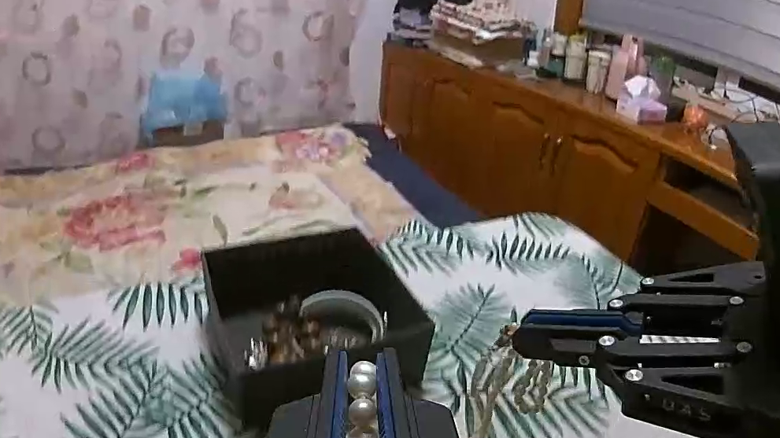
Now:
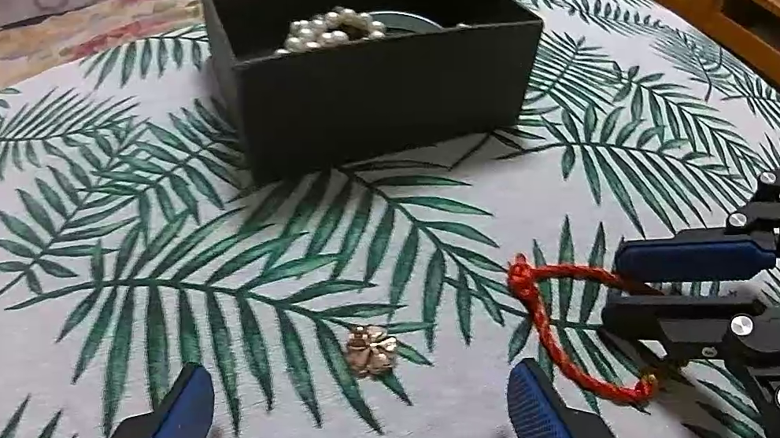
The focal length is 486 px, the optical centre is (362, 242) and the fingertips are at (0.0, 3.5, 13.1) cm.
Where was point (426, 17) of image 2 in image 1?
[368, 301]
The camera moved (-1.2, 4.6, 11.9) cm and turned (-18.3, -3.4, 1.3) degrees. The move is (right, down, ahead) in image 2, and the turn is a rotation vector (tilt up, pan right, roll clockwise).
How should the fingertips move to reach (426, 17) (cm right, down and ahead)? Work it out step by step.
Match in image 1: (368, 301)
Lens distortion: too large to triangulate
Depth by eye ≈ 25.8 cm
Right of the camera ≈ 3.7 cm
Down from the camera ≈ -13.0 cm
Offset = (right, down, depth) − fingertips = (3.7, -13.0, 25.8) − (0.0, 3.5, 13.1) = (3.7, -16.5, 12.7) cm
Would closing now pinch that exact spot? no
